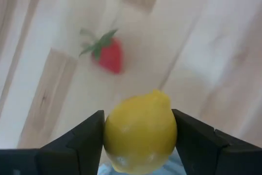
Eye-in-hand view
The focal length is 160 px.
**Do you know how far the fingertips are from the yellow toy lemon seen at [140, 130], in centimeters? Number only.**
2.8

